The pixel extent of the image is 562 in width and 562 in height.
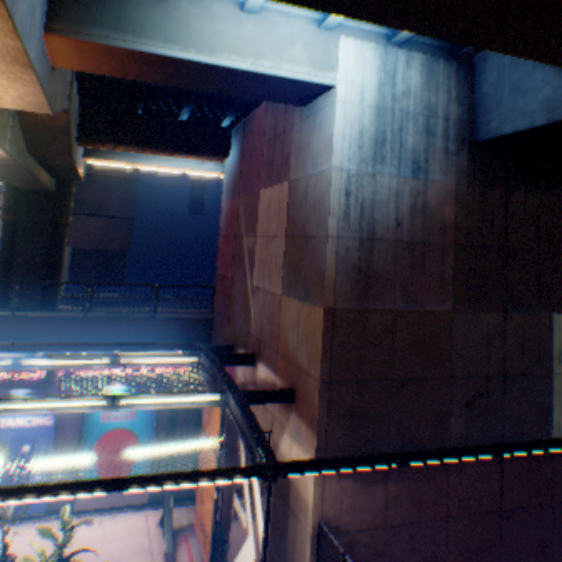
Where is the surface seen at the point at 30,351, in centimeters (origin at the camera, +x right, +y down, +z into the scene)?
(-750, 190, 1741)

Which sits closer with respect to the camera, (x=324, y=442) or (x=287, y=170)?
(x=324, y=442)

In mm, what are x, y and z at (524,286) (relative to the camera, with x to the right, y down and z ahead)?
(6066, 51, 13098)

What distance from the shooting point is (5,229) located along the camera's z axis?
2905 cm

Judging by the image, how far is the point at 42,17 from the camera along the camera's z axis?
29.6ft

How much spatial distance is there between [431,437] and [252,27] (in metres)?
9.82

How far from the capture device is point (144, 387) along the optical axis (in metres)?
22.3

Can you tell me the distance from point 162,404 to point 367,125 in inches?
295

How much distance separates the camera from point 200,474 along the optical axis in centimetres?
937

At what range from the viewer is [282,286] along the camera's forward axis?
14.3m

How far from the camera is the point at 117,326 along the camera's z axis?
22.0 metres

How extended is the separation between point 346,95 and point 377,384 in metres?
6.36

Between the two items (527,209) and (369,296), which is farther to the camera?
(527,209)

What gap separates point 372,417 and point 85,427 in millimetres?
13612

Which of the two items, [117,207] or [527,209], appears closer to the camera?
[527,209]

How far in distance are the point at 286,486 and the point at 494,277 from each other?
6.90m

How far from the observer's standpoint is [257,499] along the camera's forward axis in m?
12.5

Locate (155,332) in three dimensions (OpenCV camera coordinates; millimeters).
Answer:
(-4896, 1812, 22429)

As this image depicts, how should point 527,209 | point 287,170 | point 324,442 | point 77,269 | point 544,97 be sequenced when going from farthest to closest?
point 77,269
point 287,170
point 527,209
point 324,442
point 544,97

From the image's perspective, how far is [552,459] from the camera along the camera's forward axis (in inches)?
538

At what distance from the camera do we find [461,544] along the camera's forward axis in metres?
13.0

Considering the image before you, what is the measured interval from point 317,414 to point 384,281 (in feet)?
10.2

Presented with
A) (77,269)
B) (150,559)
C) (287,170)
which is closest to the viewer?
(287,170)
